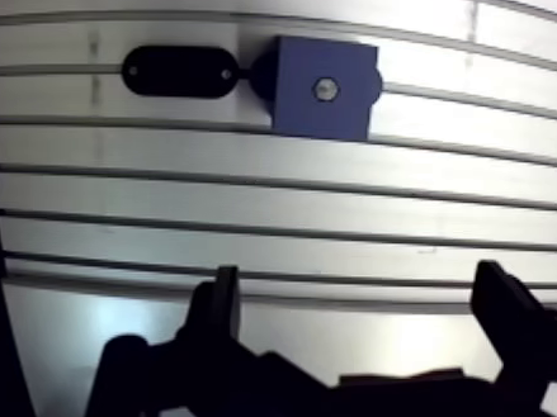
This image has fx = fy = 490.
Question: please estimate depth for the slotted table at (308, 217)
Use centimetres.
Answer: Its depth is about 47.3 centimetres.

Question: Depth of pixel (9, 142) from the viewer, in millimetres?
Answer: The camera is 433 millimetres from pixel (9, 142).

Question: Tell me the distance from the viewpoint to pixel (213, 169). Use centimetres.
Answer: Roughly 45.1 centimetres.

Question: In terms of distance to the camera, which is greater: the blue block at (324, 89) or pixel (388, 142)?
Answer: Looks like pixel (388, 142).

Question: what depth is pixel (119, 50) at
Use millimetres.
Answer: 406 millimetres, roughly.

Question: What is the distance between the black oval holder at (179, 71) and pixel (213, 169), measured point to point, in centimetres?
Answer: ~9.8 centimetres

